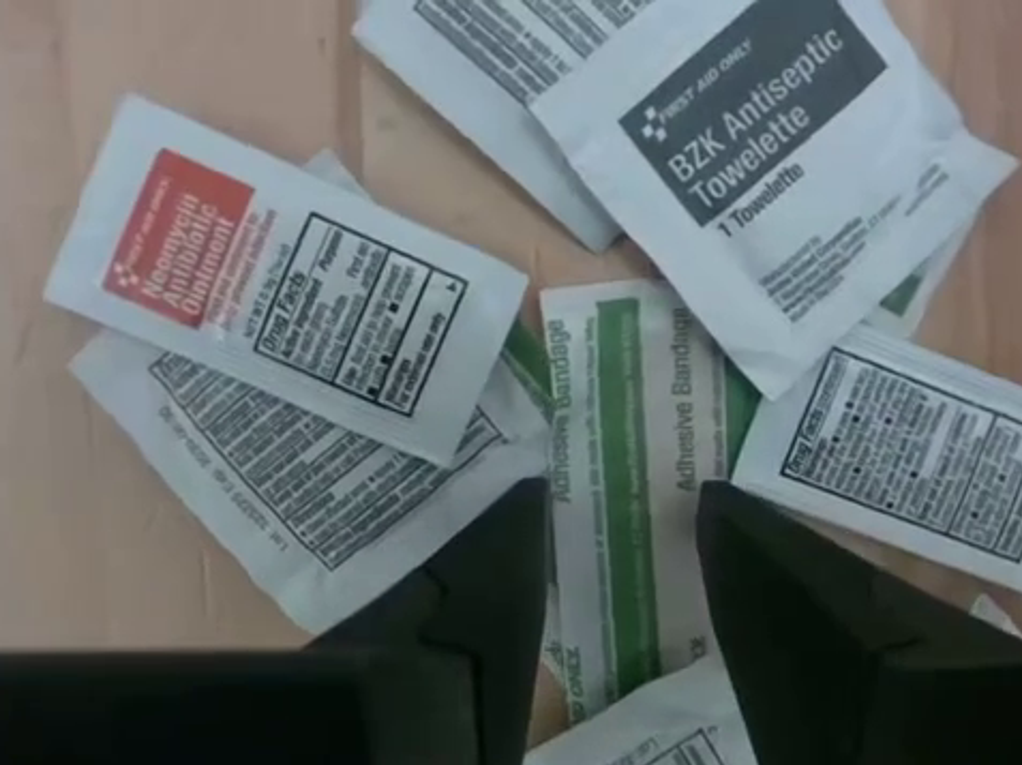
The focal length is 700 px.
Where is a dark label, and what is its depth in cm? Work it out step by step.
Pixel: (720, 125)
Endpoints: (707, 43), (797, 146)
Apparent size = √((797 - 707)² + (146 - 43)²) = 137 px
Real size ≈ 2.0 cm
Distance = focal length · real size / apparent size = 700 · 2.0 / 137 = 10.2 cm
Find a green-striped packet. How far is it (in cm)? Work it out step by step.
Pixel: (654, 403)
Endpoints: (645, 280), (664, 672)
Apparent size = √((664 - 645)² + (672 - 280)²) = 392 px
Real size ≈ 6.1 cm
Distance = focal length · real size / apparent size = 700 · 6.1 / 392 = 10.9 cm
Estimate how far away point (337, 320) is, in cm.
10.1
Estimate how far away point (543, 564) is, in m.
0.093
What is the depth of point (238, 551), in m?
0.104
